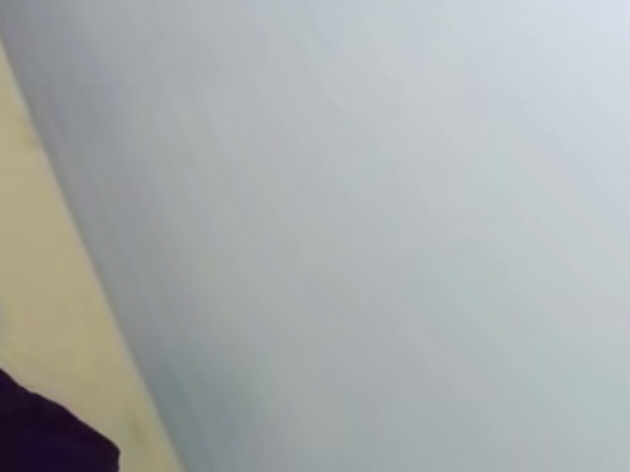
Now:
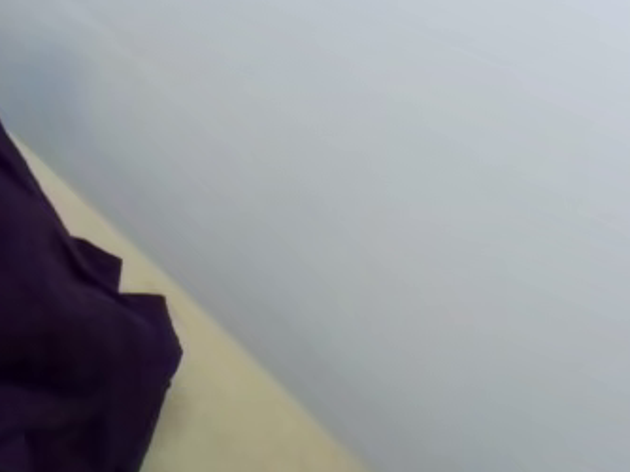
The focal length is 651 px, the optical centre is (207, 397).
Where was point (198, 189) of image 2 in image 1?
[224, 326]
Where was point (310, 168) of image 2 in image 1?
[327, 352]
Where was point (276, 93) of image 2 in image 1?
[326, 272]
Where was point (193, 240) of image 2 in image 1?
[201, 368]
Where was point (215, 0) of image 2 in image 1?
[308, 161]
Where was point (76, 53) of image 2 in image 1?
[167, 153]
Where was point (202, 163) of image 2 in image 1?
[236, 305]
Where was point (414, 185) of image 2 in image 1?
[413, 407]
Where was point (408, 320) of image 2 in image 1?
out of view
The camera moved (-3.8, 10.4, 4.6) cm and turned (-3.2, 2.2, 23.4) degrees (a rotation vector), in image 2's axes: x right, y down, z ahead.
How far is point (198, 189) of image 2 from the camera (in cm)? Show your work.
Match in image 1: (224, 326)
Lens distortion: too large to triangulate
Depth by eye ≈ 64.2 cm
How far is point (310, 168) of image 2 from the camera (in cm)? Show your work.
Match in image 1: (327, 352)
Lens distortion: too large to triangulate
Depth by eye ≈ 60.7 cm
